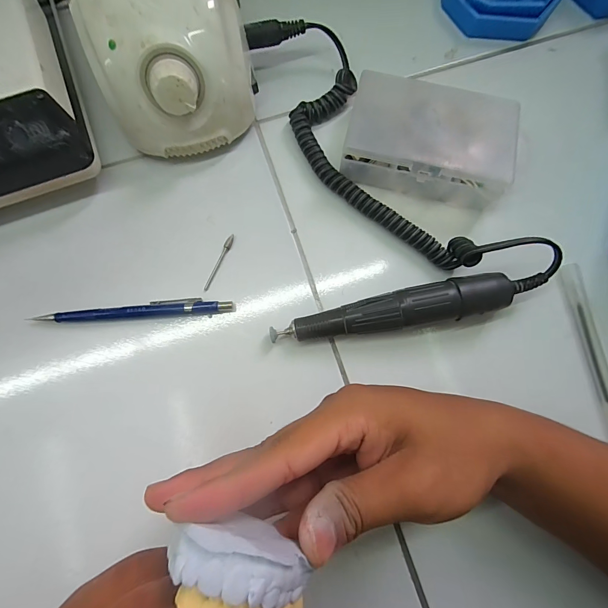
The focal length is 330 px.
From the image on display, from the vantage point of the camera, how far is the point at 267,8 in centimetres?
27.3

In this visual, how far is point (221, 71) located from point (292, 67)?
8.9 cm

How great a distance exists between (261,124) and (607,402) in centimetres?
32.3

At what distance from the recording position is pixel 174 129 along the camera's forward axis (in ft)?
0.757

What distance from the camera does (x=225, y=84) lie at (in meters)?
0.221

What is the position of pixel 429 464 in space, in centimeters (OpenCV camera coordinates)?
(5.5, 7.0, 14.5)

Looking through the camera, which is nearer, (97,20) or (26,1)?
(97,20)

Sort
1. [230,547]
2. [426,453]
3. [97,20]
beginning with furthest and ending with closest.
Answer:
[97,20]
[426,453]
[230,547]

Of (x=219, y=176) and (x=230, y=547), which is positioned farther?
(x=219, y=176)

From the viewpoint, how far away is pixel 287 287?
0.251 meters

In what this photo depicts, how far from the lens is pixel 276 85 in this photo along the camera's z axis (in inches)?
10.84

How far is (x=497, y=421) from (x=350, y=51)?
0.989 feet

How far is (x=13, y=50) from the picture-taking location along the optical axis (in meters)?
0.200

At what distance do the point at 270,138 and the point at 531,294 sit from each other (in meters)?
0.231

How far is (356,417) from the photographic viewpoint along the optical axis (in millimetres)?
148

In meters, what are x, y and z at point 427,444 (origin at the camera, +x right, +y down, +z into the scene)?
(0.055, 0.063, 0.148)

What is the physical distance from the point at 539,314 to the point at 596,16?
269 millimetres

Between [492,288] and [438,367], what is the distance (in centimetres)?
6.3

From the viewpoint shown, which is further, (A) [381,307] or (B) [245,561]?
(A) [381,307]

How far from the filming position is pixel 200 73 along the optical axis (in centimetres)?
21.3

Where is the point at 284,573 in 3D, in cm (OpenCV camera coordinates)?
(-0.7, 9.7, 12.0)

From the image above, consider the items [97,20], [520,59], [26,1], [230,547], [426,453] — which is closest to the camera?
[230,547]

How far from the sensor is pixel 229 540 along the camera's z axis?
116mm
